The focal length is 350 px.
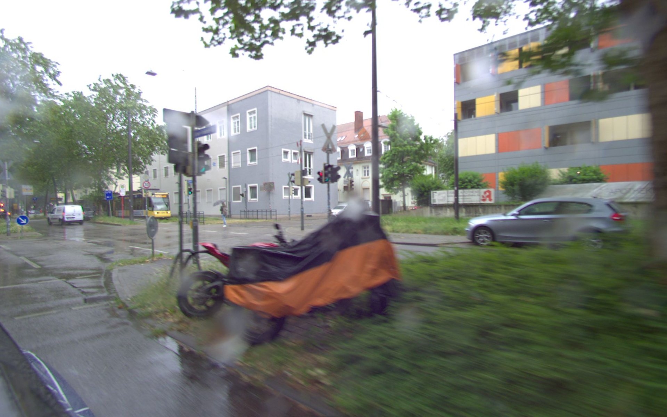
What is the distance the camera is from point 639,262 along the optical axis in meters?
2.90

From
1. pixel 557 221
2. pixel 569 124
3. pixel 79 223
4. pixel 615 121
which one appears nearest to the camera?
pixel 557 221

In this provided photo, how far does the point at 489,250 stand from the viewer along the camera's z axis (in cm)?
1009

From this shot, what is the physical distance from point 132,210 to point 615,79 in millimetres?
35846

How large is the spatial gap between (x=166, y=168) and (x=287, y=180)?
2405cm

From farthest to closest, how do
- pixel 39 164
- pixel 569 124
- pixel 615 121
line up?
pixel 39 164 → pixel 569 124 → pixel 615 121

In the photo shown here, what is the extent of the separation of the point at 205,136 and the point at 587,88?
44.7m

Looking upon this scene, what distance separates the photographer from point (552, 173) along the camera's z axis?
22.7m

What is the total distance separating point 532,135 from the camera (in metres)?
23.5

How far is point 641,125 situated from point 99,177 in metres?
45.2

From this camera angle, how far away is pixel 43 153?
3878 cm

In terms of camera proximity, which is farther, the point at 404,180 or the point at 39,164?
the point at 39,164

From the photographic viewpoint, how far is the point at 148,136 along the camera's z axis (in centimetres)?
3687

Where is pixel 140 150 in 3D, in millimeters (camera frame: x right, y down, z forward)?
(-20382, -6017, 37639)

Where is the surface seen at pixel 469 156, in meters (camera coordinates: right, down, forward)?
(10.71, -3.73, 26.26)

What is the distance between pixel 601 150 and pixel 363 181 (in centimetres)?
4340

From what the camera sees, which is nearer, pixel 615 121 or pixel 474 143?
pixel 615 121

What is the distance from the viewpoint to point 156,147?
39.8 metres

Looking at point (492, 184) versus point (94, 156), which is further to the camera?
point (94, 156)

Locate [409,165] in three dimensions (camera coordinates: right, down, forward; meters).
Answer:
(6.03, -2.97, 25.69)

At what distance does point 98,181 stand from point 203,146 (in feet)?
41.0

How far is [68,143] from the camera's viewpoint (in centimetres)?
3484

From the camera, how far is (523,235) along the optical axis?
990 centimetres
